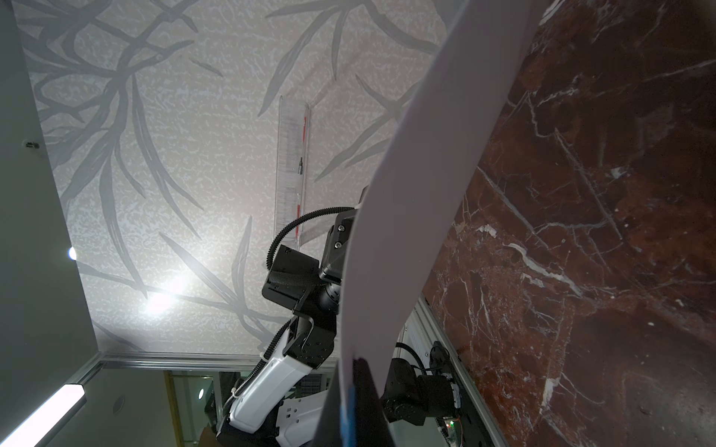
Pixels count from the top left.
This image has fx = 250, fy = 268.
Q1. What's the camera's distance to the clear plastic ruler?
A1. Roughly 55.8 cm

